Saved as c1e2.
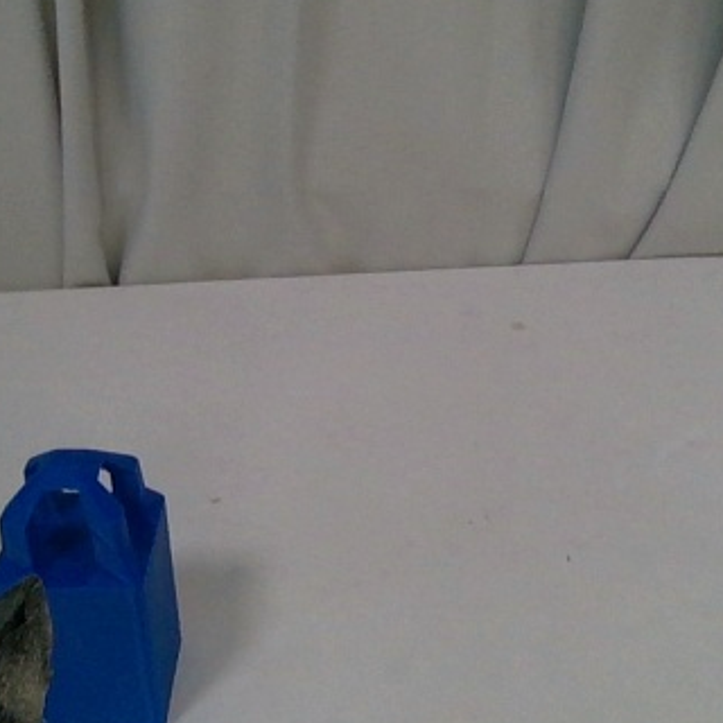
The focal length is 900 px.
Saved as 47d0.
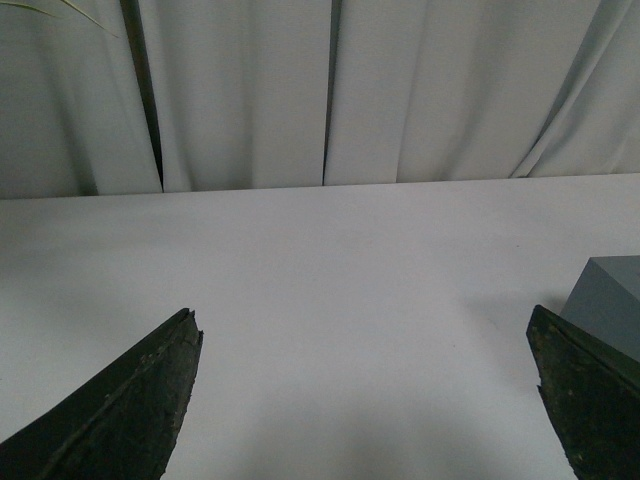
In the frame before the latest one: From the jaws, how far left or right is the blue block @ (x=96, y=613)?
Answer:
Left 80 mm
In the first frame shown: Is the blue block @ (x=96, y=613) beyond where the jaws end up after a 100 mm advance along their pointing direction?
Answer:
Yes
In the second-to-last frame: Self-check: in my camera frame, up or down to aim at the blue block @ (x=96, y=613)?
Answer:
Down
